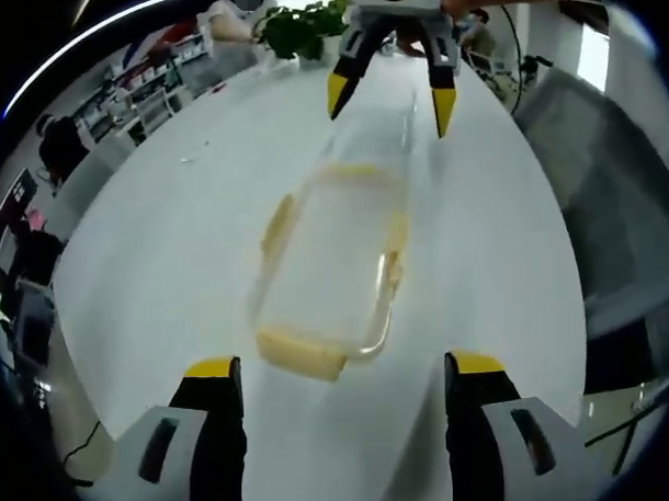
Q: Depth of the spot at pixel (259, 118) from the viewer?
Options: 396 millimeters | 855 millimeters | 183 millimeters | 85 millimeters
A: 396 millimeters
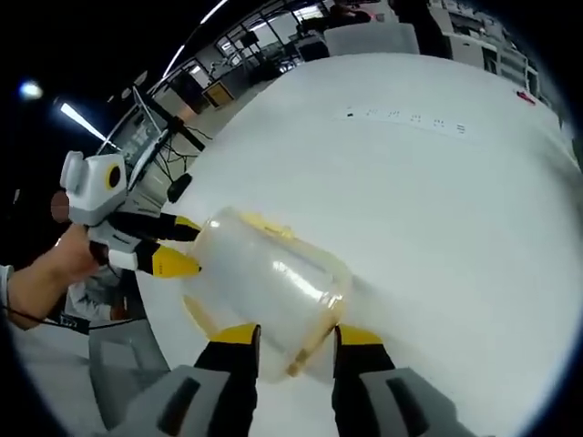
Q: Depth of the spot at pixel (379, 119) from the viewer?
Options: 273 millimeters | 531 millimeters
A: 273 millimeters
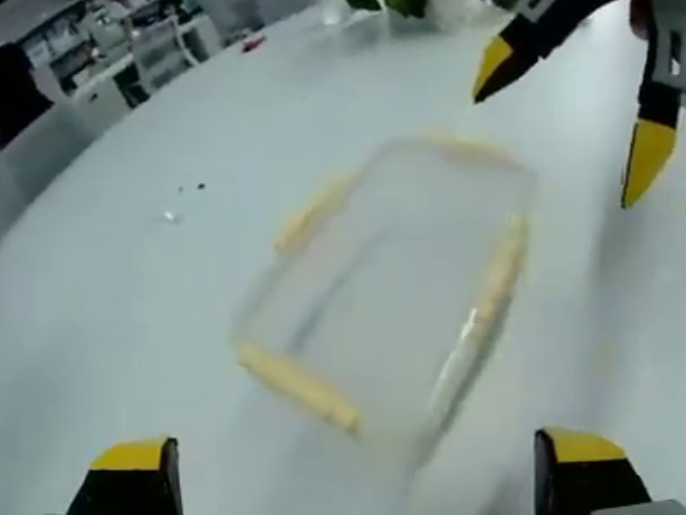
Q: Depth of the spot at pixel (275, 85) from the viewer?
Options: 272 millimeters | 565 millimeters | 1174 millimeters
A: 565 millimeters
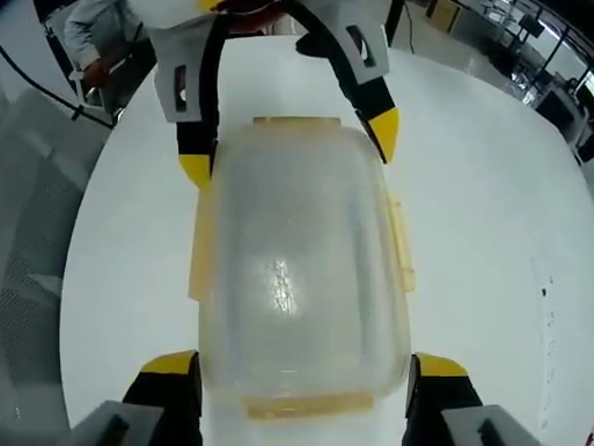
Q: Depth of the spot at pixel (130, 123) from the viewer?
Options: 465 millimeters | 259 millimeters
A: 259 millimeters
